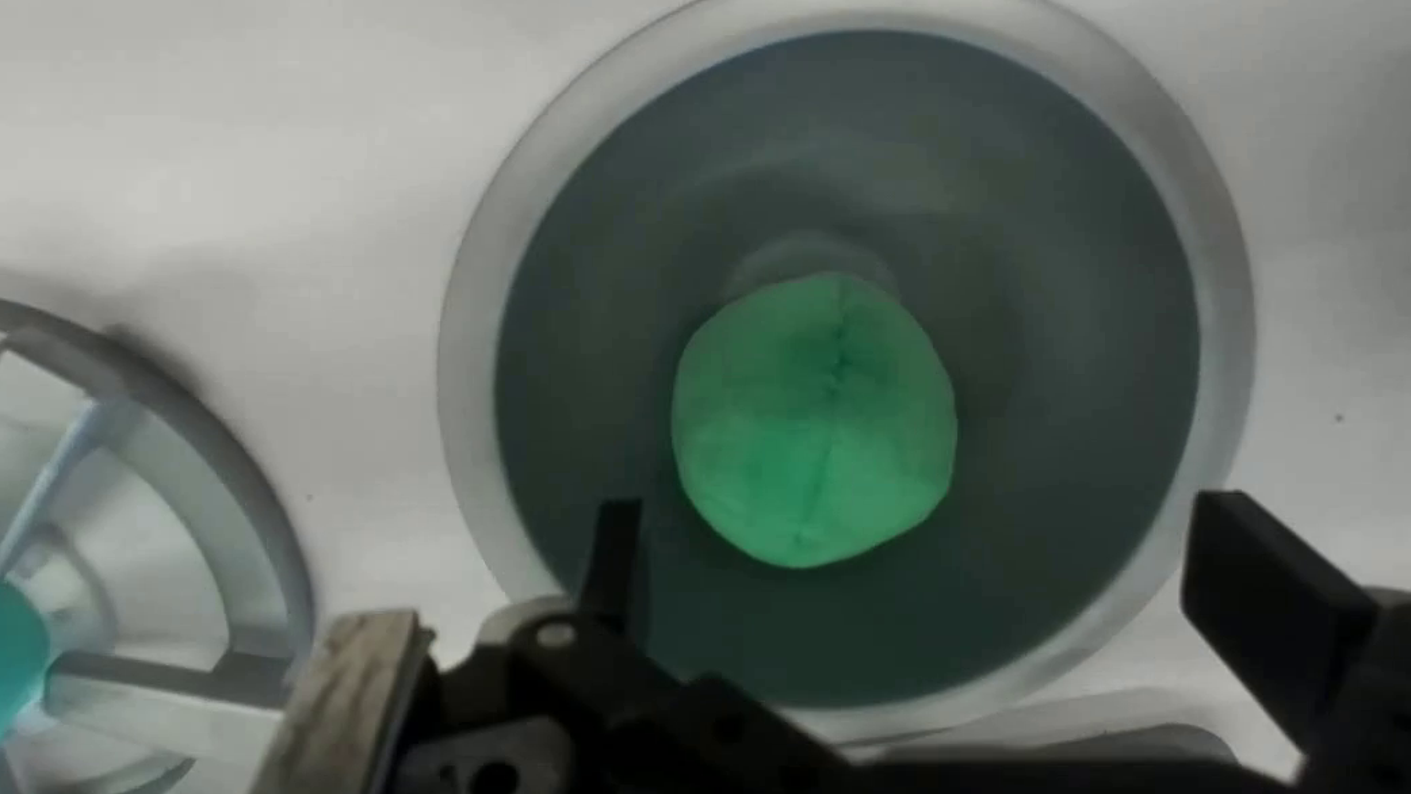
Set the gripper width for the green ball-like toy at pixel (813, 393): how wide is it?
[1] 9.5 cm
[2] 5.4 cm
[2]
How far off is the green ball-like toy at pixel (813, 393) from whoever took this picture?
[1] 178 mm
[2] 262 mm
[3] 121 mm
[1]
